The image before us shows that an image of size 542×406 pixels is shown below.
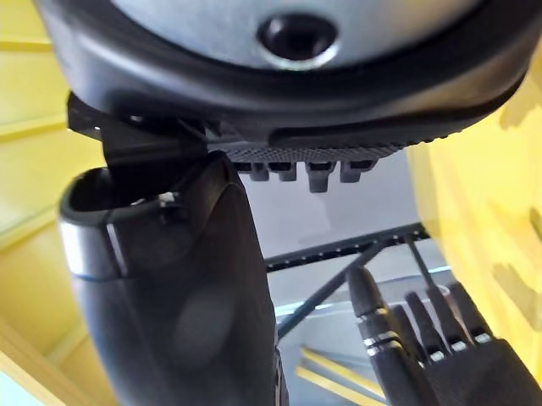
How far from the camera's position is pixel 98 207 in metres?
0.060

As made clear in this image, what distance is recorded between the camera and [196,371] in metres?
0.061

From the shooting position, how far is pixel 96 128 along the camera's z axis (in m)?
0.063

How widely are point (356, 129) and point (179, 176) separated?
0.146 feet

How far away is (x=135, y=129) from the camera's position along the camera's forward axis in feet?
0.205

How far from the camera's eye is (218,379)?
0.208ft

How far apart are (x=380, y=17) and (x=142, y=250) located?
0.061 metres

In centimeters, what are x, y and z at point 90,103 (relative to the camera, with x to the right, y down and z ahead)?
(-4.4, -2.5, 6.1)

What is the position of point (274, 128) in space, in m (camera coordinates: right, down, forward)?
(0.000, -0.019, 0.061)

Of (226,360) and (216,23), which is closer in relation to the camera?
(216,23)

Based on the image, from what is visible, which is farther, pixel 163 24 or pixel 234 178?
pixel 234 178

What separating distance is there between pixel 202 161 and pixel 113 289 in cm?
3.5

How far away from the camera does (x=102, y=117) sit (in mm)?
63

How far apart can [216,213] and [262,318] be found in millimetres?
36

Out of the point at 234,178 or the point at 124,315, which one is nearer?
the point at 124,315

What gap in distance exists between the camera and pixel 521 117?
0.175 m

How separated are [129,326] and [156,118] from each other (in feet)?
0.155

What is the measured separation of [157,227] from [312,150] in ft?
0.166

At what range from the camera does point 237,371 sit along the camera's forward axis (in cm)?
6.7

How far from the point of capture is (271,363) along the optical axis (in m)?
0.081

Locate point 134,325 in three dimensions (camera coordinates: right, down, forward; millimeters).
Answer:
(-30, 25, 55)
